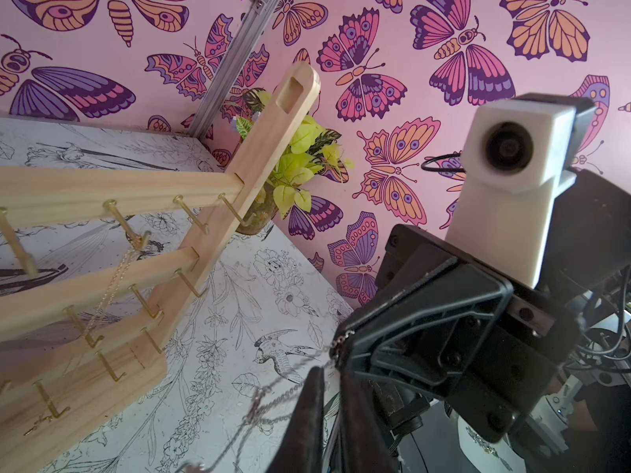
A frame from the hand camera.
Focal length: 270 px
Aiming the tool tip at the jewelry display stand near (91, 188) without moving forward requires 122 mm left and 46 mm up.
Only counting the approach direction, the jewelry display stand near (91, 188) is forward of the fingertip plane by 66 mm.
